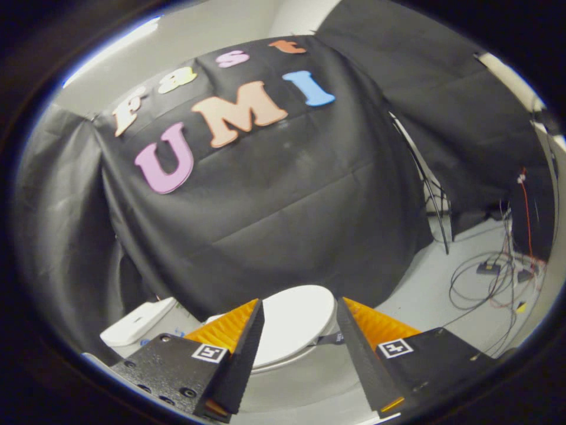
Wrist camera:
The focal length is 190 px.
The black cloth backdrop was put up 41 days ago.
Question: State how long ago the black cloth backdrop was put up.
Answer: 41 days ago

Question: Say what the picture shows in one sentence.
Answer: A gripper's two jaws point towards a round white object, with a black cloth bearing colourful letters in the background.

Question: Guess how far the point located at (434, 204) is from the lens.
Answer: The range from the camera to the point located at (434, 204) is 30.8 in.

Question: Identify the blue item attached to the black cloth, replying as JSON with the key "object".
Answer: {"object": "letter I"}

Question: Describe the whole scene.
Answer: A wide fisheye view shows a two-fingered gripper with black and orange jaws in front of a round white object. Behind it hangs a black cloth decorated with colourful letters. Loose cables lie on the pale floor to the right.

